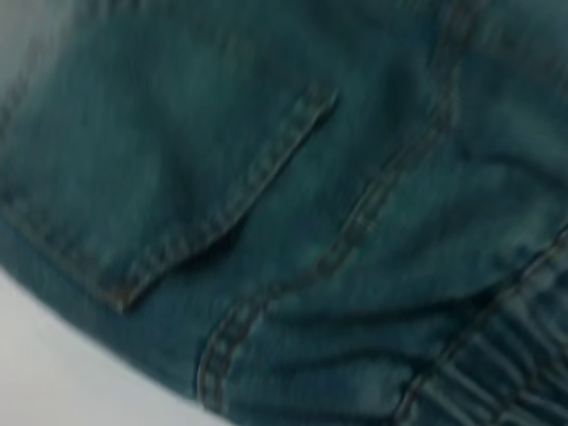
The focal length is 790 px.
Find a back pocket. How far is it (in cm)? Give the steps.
Position in the image: (146, 125)
Opposite edges: (44, 249), (221, 31)
Span in the image = √((221 - 44)² + (249 - 31)²) = 281 px
Real span ≈ 11.2 cm
Depth = focal length · real span / span in the image = 790 · 11.2 / 281 = 31.5 cm
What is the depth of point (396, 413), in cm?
25.1
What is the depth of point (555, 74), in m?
0.262
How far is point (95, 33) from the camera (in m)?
0.344
